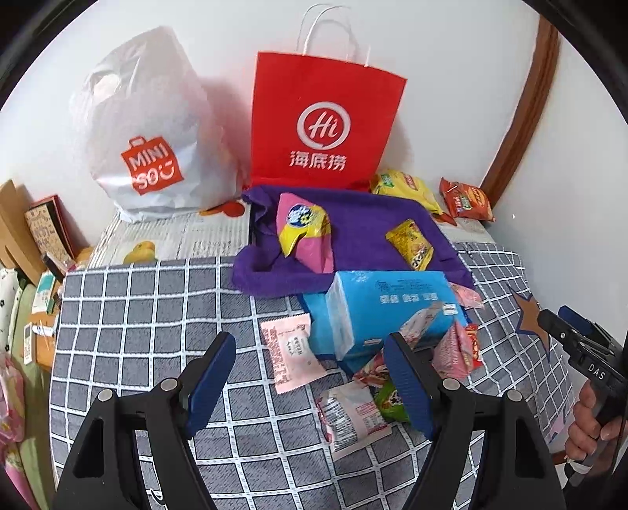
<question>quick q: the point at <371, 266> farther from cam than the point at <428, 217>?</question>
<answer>No.</answer>
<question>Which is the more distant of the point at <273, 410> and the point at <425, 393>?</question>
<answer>The point at <273, 410>.</answer>
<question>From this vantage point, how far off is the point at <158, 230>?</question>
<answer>34.2 cm.</answer>
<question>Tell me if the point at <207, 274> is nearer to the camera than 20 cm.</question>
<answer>No.</answer>
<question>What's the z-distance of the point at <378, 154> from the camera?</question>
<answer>37.6 cm.</answer>
